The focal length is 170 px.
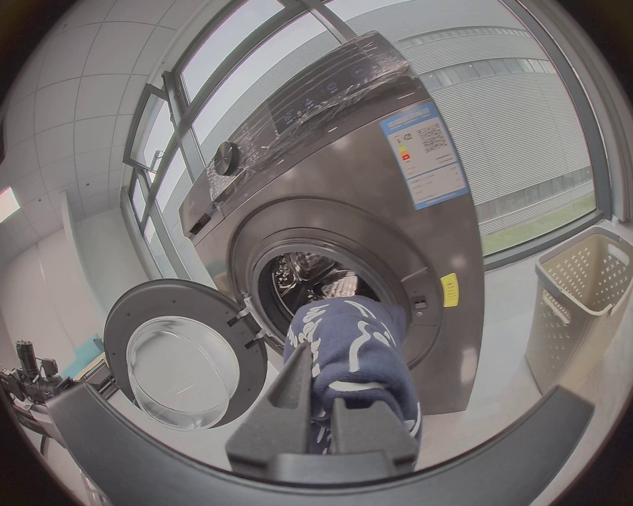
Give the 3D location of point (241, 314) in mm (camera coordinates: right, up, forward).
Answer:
(-191, -159, 399)

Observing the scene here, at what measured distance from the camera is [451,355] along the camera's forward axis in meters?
0.229

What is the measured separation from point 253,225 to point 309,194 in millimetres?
133

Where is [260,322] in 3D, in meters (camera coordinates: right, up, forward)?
(-0.152, -0.191, 0.431)

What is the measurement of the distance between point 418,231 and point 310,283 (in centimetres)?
55.3

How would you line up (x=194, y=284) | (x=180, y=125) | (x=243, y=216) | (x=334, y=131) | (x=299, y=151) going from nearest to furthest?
1. (x=334, y=131)
2. (x=299, y=151)
3. (x=243, y=216)
4. (x=194, y=284)
5. (x=180, y=125)

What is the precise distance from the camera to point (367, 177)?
0.189 meters

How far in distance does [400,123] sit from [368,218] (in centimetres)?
12.1

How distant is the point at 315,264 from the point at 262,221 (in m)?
0.386

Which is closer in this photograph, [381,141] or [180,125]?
[381,141]

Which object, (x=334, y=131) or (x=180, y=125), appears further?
(x=180, y=125)

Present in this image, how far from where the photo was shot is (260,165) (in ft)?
0.761

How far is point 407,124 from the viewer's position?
0.482 feet

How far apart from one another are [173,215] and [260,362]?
95.59 inches

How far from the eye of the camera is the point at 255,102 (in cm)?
91.0

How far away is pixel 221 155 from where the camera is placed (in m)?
0.243

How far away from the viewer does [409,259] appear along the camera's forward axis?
21.1cm

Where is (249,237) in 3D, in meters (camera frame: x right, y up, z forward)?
(-0.133, 0.028, 0.322)

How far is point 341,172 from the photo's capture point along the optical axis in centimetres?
19.8

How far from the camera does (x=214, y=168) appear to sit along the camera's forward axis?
0.280 m

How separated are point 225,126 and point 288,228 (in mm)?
1436

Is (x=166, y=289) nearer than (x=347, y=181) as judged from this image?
No

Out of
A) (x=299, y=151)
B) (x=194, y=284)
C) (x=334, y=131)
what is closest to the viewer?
(x=334, y=131)
